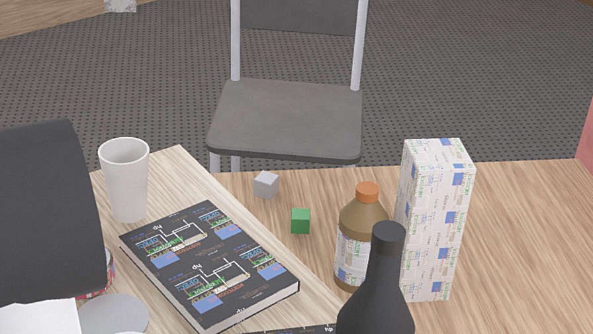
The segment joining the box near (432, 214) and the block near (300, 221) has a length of 242mm.
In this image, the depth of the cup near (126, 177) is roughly 1089mm.
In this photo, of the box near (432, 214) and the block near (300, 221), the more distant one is the block.
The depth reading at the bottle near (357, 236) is 990mm.
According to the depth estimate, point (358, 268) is 1019mm from the camera.
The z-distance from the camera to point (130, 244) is 1074mm.
